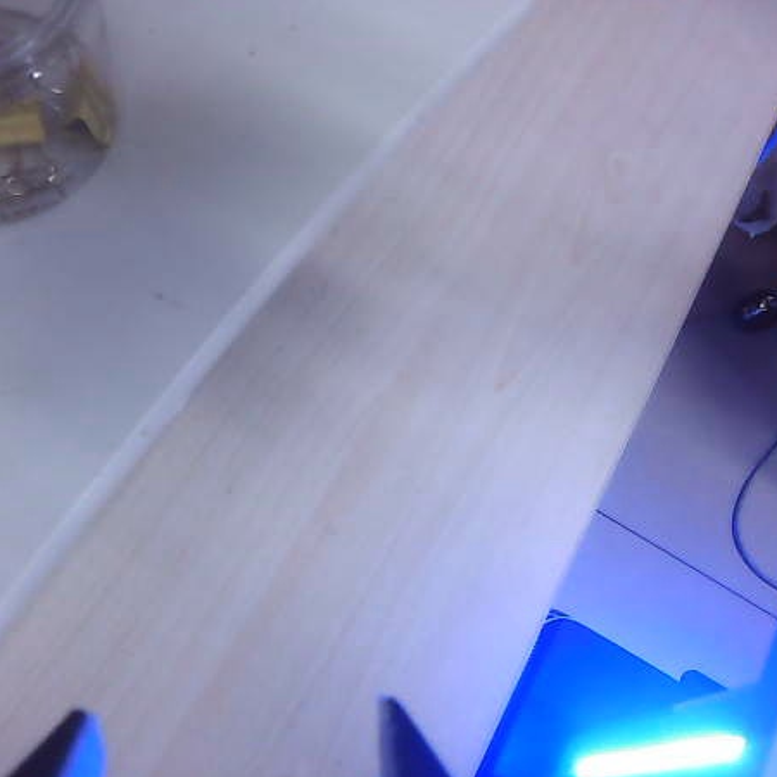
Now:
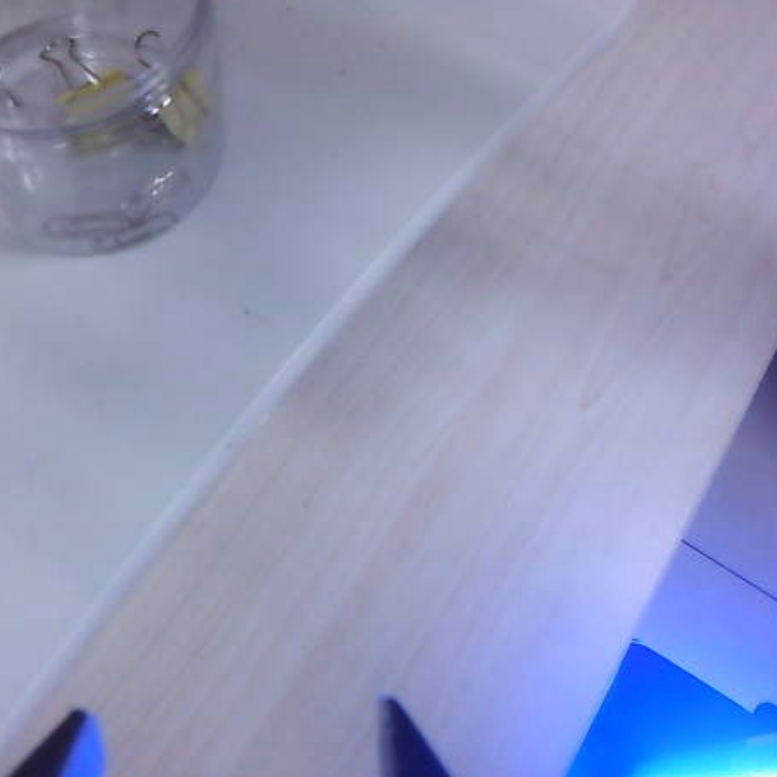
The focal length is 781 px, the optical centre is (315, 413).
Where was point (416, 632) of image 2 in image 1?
[341, 614]
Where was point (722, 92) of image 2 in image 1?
[626, 79]
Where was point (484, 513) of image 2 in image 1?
[405, 494]
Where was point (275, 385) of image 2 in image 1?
[190, 372]
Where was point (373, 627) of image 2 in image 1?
[298, 611]
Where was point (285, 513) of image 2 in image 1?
[208, 502]
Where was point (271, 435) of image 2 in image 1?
[192, 424]
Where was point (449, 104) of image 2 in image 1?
[359, 89]
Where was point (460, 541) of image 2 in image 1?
[382, 522]
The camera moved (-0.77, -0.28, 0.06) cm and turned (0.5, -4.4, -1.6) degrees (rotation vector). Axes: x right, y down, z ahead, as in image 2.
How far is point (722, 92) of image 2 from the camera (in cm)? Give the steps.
Match in image 1: (626, 79)
Lens distortion: small
Corrected for the turn = (626, 79) rotated by (-0.5, 4.4, 1.6) degrees = (706, 85)
Disparity in x = 706 - 722 = -16 px
Pixels from centre = 706 - 315 = 391 px
Depth = (focal length · move right - pixels from centre · move ahead) / disparity = (781 · (-0.77) - 391 · 0.06) / (-16) = (-601.37 - 23.46) / (-16) = -624.83 / (-16) = 39.1 cm
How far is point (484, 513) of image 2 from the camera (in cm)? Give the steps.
Match in image 1: (405, 494)
Lens distortion: small
Corrected for the turn = (405, 494) rotated by (-0.5, 4.4, 1.6) degrees = (464, 505)
Disparity in x = 464 - 484 = -20 px
Pixels from centre = 464 - 315 = 149 px
Depth = (focal length · move right - pixels from centre · move ahead) / disparity = (781 · (-0.77) - 149 · 0.06) / (-20) = (-601.37 - 8.94) / (-20) = -610.31 / (-20) = 30.5 cm
